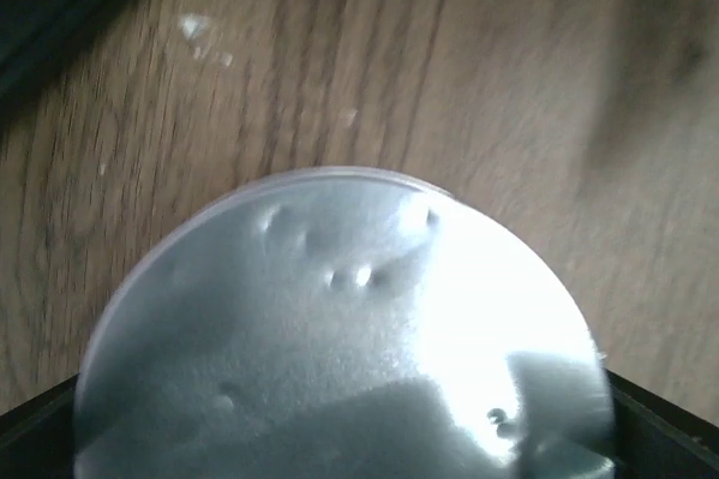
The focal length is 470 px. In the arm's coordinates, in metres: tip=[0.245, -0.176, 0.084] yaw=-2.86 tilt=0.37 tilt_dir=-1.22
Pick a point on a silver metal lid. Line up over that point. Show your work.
Silver metal lid: at (339, 339)
Going straight down, the gripper lands at: (342, 394)
Gap right in the picture ≈ 0.000 m
Gap up in the picture ≈ 0.019 m
Picture right, in the arm's axes = (cos(yaw), sin(yaw)) = (cos(-2.86), sin(-2.86)) = (-0.961, -0.278)
Picture up, in the arm's axes = (-sin(yaw), cos(yaw)) = (0.278, -0.961)
Move = gap right * picture right + gap up * picture up = 0.000 * (-0.961, -0.278) + 0.019 * (0.278, -0.961) = (0.005, -0.018) m
Target = tip + move = (0.245, -0.176) + (0.005, -0.018) = (0.250, -0.194) m
Distance to move = sqrt(0.005^2 + (-0.018)^2) = 0.019 m
Lined up already (within 0.02 m)? 0.019 < 0.02, so yes
